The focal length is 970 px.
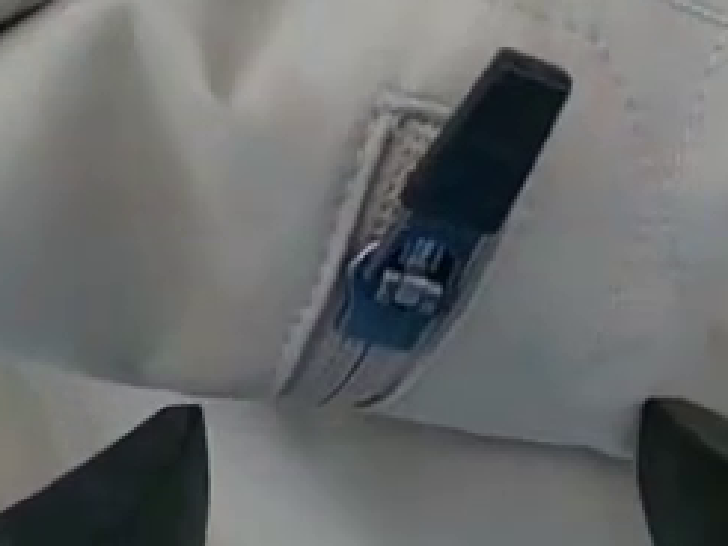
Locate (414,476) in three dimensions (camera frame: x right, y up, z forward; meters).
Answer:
(0.007, -0.028, 0.130)

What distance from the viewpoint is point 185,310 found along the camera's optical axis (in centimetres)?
10.1

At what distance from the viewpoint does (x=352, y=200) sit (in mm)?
96

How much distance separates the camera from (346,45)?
9.5 cm

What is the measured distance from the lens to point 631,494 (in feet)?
0.420

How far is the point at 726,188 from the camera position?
0.338 feet

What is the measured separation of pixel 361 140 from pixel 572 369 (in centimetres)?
3.7

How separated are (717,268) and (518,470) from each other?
1.56 inches

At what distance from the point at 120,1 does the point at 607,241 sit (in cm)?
5.5

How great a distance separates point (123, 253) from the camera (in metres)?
0.098

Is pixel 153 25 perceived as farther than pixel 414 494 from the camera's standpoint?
No

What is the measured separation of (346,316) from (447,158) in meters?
0.020

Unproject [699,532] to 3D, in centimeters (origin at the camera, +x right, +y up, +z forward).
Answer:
(3.1, -2.4, 9.0)

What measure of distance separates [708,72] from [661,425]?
0.122 ft

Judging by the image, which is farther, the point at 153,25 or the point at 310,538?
the point at 310,538

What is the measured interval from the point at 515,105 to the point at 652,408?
0.120 ft

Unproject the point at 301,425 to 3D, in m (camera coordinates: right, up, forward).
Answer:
(-0.009, -0.021, 0.130)

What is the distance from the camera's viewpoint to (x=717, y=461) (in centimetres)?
8.8

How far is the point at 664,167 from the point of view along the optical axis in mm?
101

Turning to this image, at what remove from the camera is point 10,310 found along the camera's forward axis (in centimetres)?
9.7
